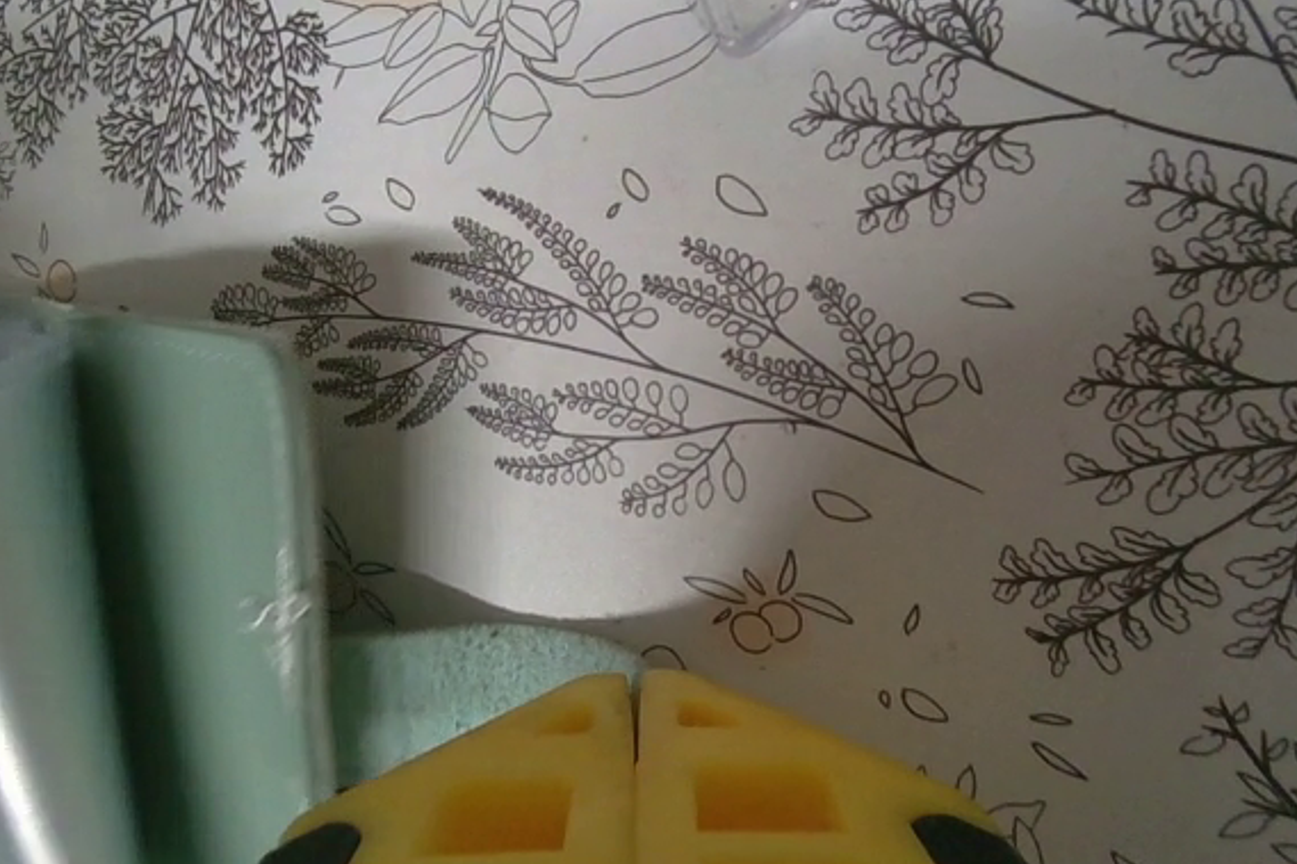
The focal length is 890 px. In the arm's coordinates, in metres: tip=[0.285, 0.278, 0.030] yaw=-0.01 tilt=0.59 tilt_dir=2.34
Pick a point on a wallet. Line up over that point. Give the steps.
Wallet: pixel (105, 628)
Where the gripper would land: (689, 665)
Error right in the image ~ -0.072 m
Error up in the image ~ 0.003 m
Image right, in the arm's axes = (cos(yaw), sin(yaw)) = (cos(-0.01), sin(-0.01)) = (1.000, -0.010)
Image up, in the arm's axes = (-sin(yaw), cos(yaw)) = (0.010, 1.000)
Move = error right * image right + error up * image up = -0.072 * (1.000, -0.010) + 0.003 * (0.010, 1.000) = (-0.072, 0.004) m
New position = tip + move = (0.285, 0.278) + (-0.072, 0.004) = (0.213, 0.282) m
Length of the move = sqrt((-0.072)**2 + 0.004**2) = 0.072 m
Lined up before moving (within 0.02 m)? 0.072 >= 0.02, so no
